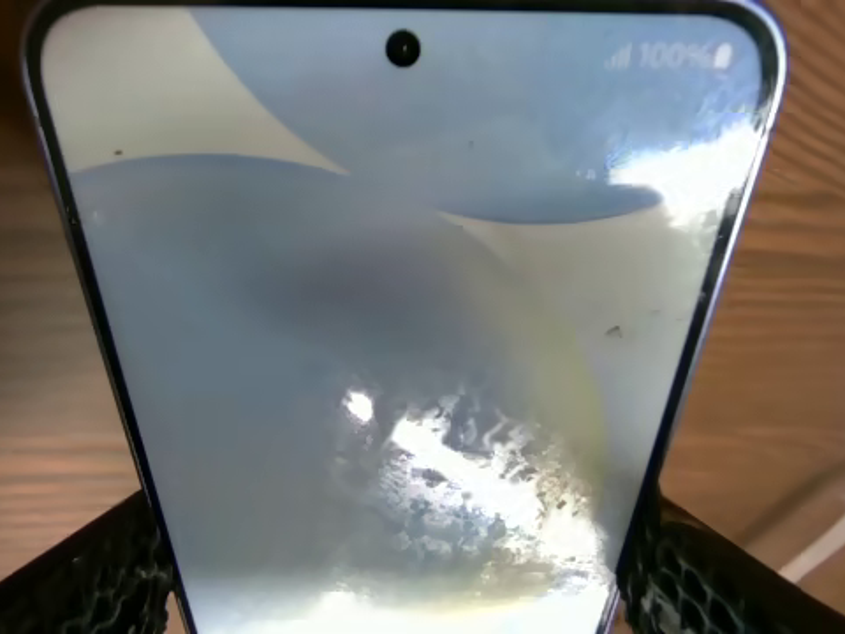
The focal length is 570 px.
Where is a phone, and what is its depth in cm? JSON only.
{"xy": [404, 196], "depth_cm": 6.2}
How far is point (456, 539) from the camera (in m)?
0.087
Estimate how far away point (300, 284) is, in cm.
6.7
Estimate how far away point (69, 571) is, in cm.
6.7
